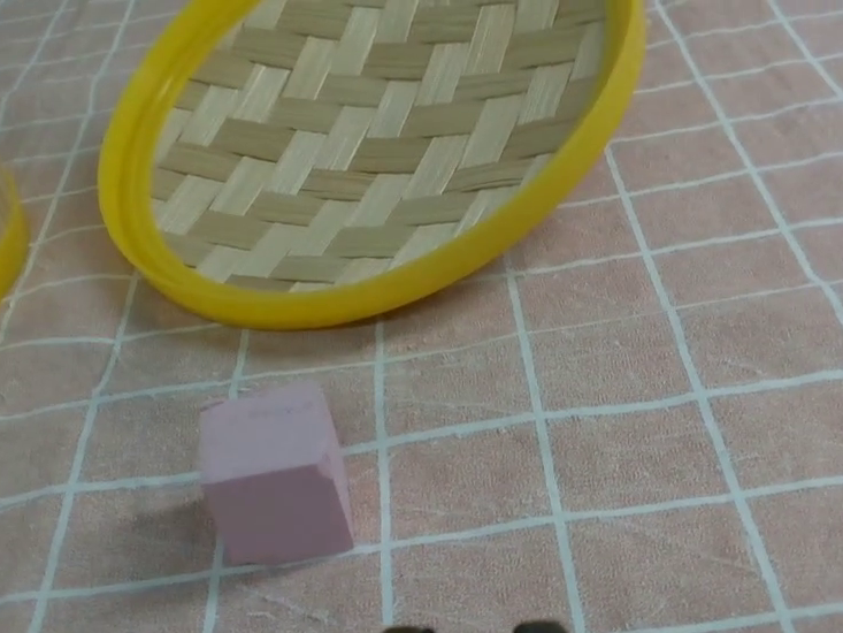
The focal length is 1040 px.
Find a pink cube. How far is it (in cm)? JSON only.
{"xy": [273, 479], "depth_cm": 26.4}
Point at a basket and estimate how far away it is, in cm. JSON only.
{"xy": [350, 142], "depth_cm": 42.4}
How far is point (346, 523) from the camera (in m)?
0.278
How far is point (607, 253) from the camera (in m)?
0.370
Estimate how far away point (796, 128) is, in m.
0.413
